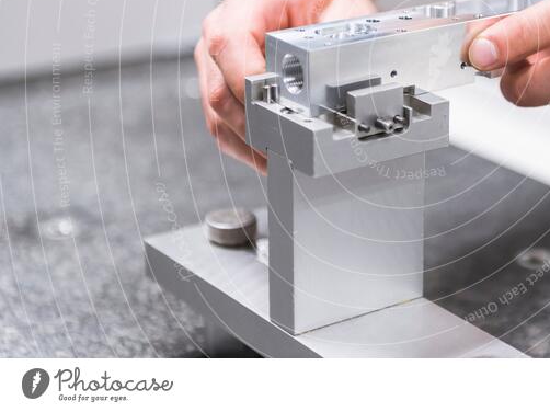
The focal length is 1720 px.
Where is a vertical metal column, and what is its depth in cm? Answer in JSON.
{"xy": [344, 240], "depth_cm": 73.5}
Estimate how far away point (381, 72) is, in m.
0.69
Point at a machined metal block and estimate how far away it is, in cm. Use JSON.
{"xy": [384, 48], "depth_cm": 69.1}
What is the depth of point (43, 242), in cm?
88.2
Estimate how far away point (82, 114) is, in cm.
109.3
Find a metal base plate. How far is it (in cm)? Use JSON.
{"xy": [250, 318], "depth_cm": 76.6}
